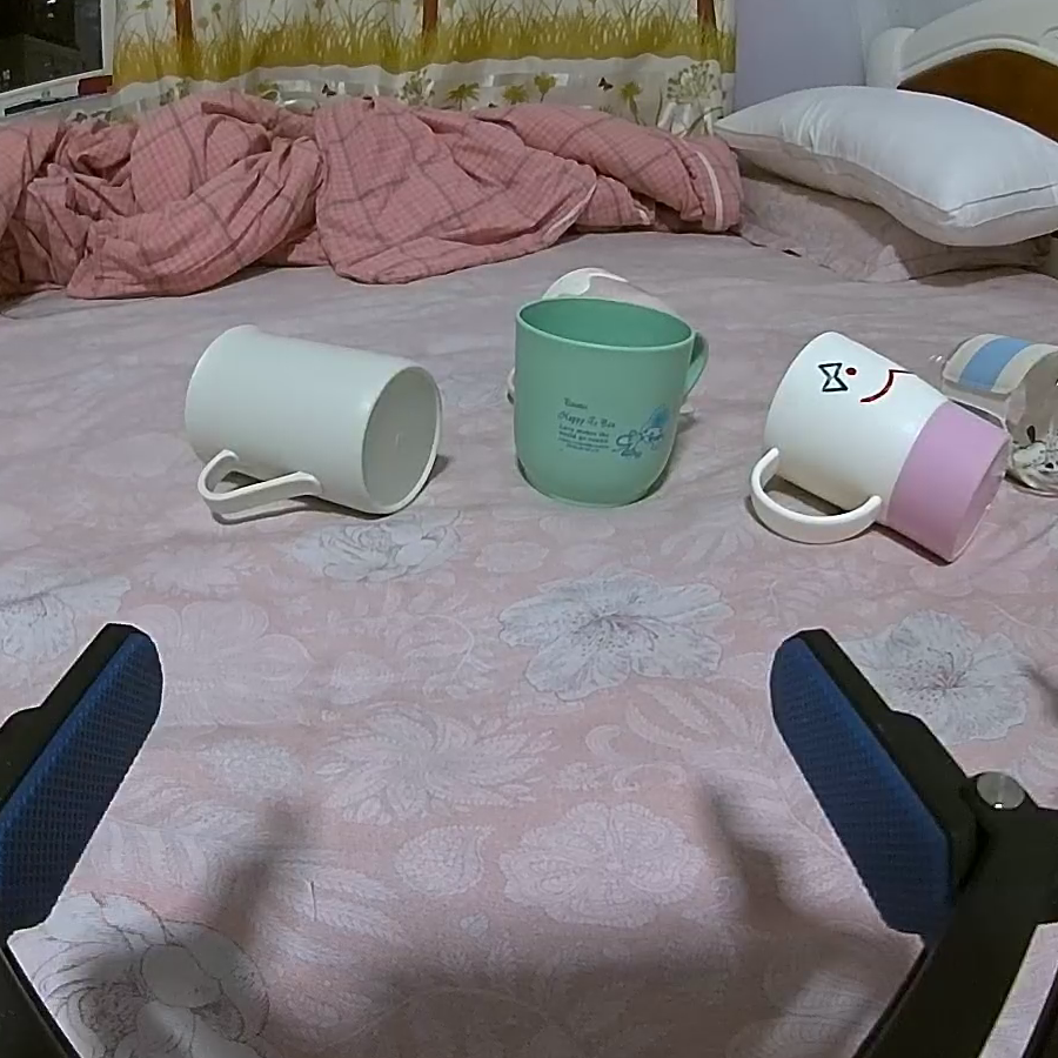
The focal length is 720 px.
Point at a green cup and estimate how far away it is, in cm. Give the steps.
Position in the image: (601, 401)
Edge pixels: (515, 398), (680, 404)
Span in the image = sqrt((680 - 515)**2 + (404 - 398)**2) = 165 px
Actual span ~ 8.1 cm
Distance = focal length * actual span / span in the image = 720 * 8.1 / 165 = 35.3 cm
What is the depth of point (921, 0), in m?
1.150
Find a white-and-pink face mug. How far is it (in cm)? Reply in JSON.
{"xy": [883, 450], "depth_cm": 27.6}
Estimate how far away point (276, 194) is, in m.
0.979
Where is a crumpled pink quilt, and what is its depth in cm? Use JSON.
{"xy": [254, 201], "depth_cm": 95.8}
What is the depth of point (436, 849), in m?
0.157
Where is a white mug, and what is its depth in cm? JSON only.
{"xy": [313, 421], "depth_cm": 32.5}
